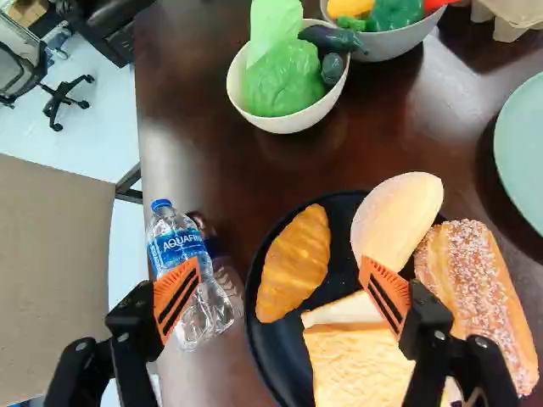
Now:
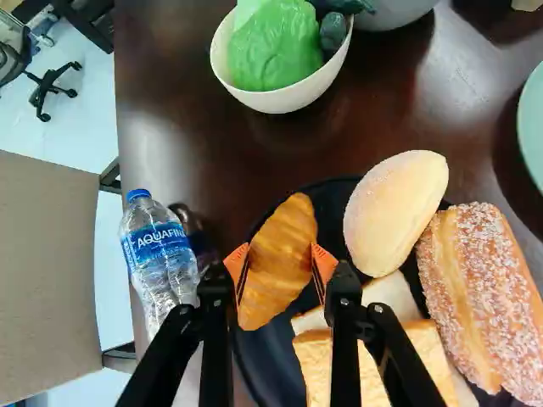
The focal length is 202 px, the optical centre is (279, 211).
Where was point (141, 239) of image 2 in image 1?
[166, 243]
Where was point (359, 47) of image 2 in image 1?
[355, 75]
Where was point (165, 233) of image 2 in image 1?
[186, 238]
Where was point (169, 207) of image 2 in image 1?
[187, 215]
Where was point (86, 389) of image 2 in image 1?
hidden
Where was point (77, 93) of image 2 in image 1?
[90, 105]
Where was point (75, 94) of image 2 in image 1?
[88, 105]
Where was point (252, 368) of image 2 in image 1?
[262, 358]
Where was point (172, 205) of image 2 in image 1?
[189, 213]
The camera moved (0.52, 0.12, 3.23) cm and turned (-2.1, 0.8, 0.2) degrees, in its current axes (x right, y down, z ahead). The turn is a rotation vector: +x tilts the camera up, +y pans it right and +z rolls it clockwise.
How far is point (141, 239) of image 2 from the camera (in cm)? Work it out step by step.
Match in image 1: (166, 243)
Lens distortion: small
Corrected for the turn = (166, 243) rotated by (2.1, -0.8, -0.2) degrees = (163, 236)
Shift in x = 163 - 141 = 22 px
Pixels from centre = 163 - 279 = -116 px
Depth = (focal length * move right - pixels from centre * move ahead) / shift = (202 * 0.52 - (-116) * 3.23) / 22 = (105.04 - (-374.68)) / 22 = 479.72 / 22 = 21.8 cm
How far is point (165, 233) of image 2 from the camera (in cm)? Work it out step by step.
Match in image 1: (186, 238)
Lens distortion: small
Corrected for the turn = (186, 238) rotated by (2.1, -0.8, -0.2) degrees = (183, 231)
Shift in x = 183 - 165 = 18 px
Pixels from centre = 183 - 279 = -96 px
Depth = (focal length * move right - pixels from centre * move ahead) / shift = (202 * 0.52 - (-96) * 3.23) / 18 = (105.04 - (-310.08)) / 18 = 415.12 / 18 = 23.1 cm
